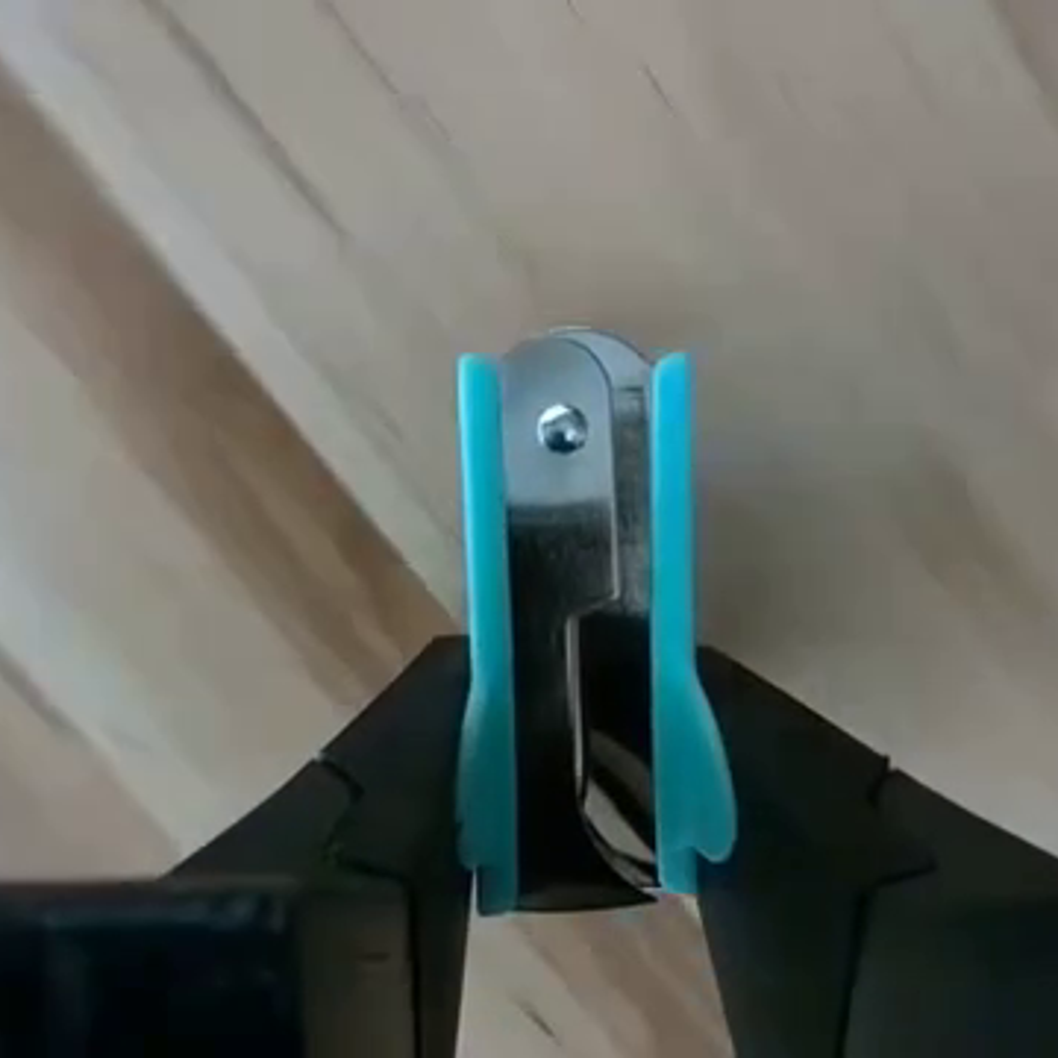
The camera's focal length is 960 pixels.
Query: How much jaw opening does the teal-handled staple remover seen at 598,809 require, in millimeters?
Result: 21 millimeters
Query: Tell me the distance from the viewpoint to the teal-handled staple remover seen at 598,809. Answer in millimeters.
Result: 91 millimeters
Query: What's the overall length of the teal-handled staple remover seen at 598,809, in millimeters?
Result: 56 millimeters
